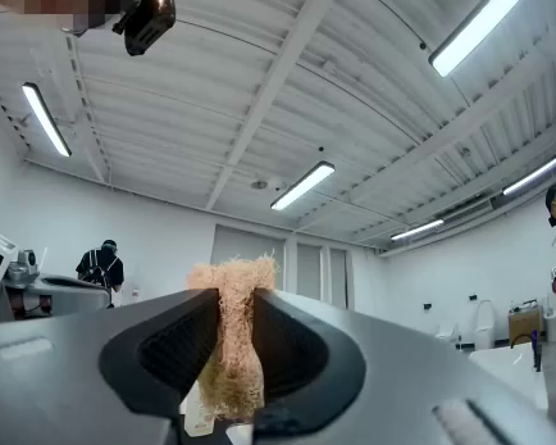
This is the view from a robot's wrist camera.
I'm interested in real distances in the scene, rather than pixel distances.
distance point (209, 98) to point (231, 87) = 0.23 m.
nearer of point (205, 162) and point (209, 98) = Point (209, 98).
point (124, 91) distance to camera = 1.18 m.
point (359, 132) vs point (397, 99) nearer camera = Point (397, 99).
